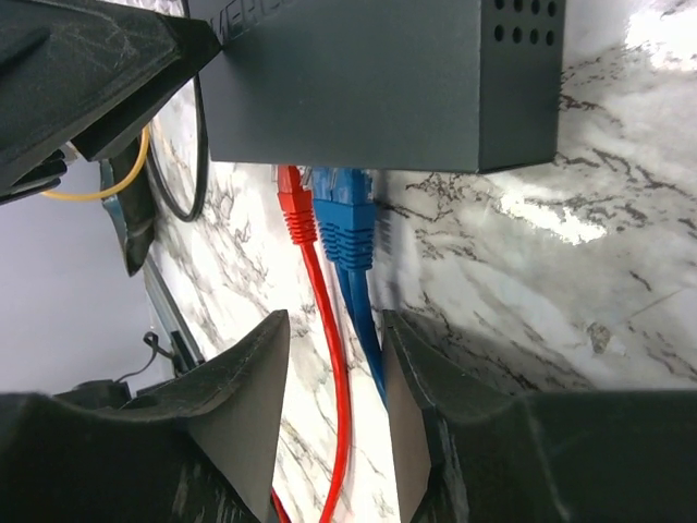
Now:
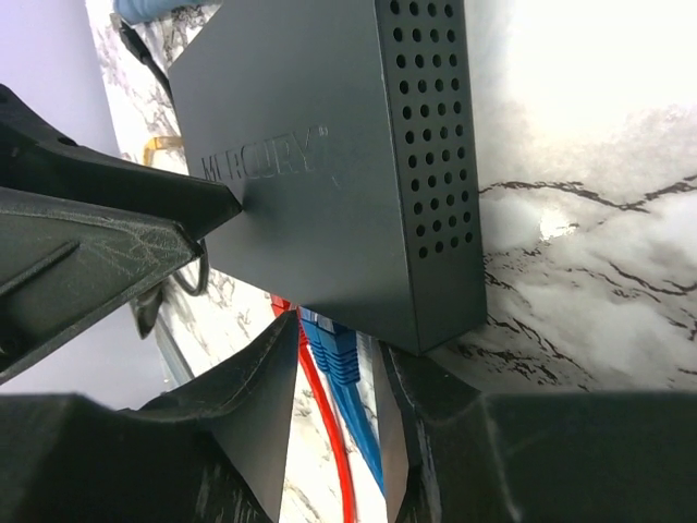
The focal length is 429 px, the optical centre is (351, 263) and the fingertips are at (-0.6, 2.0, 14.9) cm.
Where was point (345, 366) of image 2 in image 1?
[358, 246]
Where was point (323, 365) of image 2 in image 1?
[333, 251]
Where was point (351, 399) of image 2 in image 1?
[357, 289]
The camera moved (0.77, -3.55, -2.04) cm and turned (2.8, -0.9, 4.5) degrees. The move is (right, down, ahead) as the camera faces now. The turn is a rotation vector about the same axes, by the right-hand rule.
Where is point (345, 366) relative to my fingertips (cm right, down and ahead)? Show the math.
In image 1: (358, 246)
Lens distortion: small
Corrected for the turn = (358, 246) rotated by (-2.8, 0.9, -4.5) degrees = (364, 266)
Parallax in y = 266 - 366 = -100 px
Pixels from centre = 266 - 263 = 3 px
Depth = (focal length * move down - pixels from centre * move ahead) / parallax = (429 * (-3.55) - 3 * (-2.04)) / (-100) = (-1522.95 - (-6.12)) / (-100) = -1516.83 / (-100) = 15.2 cm
Right of the camera = (x - centre x) * depth / focal length = (345 - 351) * 15.2 / 429 = -0.2 cm
Down from the camera = (y - centre y) * depth / focal length = (366 - 263) * 15.2 / 429 = 3.6 cm
Offset = (right, down, depth) - fingertips = (-0.2, 3.6, 15.2) - (-0.6, 2.0, 14.9) = (0.4, 1.6, 0.3) cm
Between the fingers? maybe
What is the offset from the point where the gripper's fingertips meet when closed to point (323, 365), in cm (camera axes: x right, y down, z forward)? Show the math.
In image 1: (333, 251)
Lens distortion: small
Corrected for the turn = (333, 251) rotated by (-2.8, 0.9, -4.5) degrees = (340, 273)
Parallax in y = 273 - 365 = -92 px
Pixels from centre = 273 - 263 = 10 px
Depth = (focal length * move down - pixels from centre * move ahead) / parallax = (429 * (-3.55) - 10 * (-2.04)) / (-92) = (-1522.95 - (-20.4)) / (-92) = -1502.55 / (-92) = 16.3 cm
Right of the camera = (x - centre x) * depth / focal length = (323 - 351) * 16.3 / 429 = -1.1 cm
Down from the camera = (y - centre y) * depth / focal length = (365 - 263) * 16.3 / 429 = 3.9 cm
Offset = (right, down, depth) - fingertips = (-1.1, 3.9, 16.3) - (-0.6, 2.0, 14.9) = (-0.5, 1.9, 1.4) cm
Between the fingers? no
